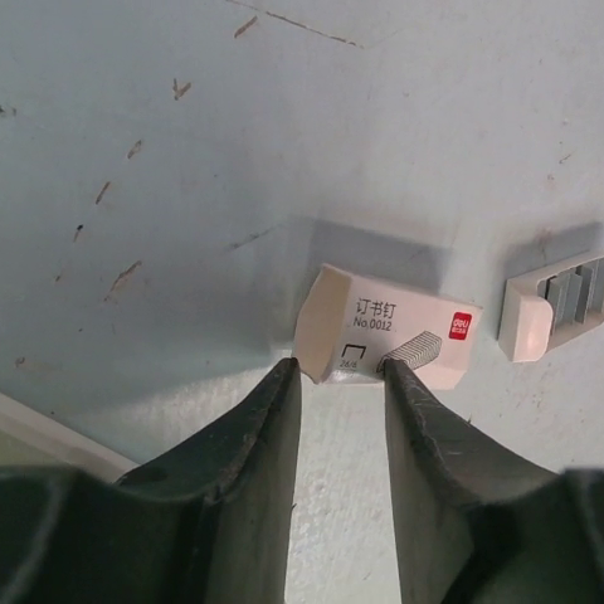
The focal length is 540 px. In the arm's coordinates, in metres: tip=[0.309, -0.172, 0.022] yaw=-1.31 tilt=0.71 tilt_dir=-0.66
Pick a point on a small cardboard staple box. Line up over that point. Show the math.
Small cardboard staple box: pixel (371, 320)
Where the gripper would land: (340, 368)
Offset right in the picture ≈ 0.009 m
Offset up in the picture ≈ 0.013 m
Picture right, in the arm's axes = (cos(yaw), sin(yaw)) = (cos(-1.31), sin(-1.31)) = (0.258, -0.966)
Picture up, in the arm's axes = (-sin(yaw), cos(yaw)) = (0.966, 0.258)
Move = offset right * picture right + offset up * picture up = 0.009 * (0.258, -0.966) + 0.013 * (0.966, 0.258) = (0.015, -0.005) m
New position = tip + move = (0.309, -0.172) + (0.015, -0.005) = (0.324, -0.177) m
Distance to move = sqrt(0.015^2 + (-0.005)^2) = 0.016 m
Already lined up (within 0.02 m)? 0.016 < 0.02, so yes
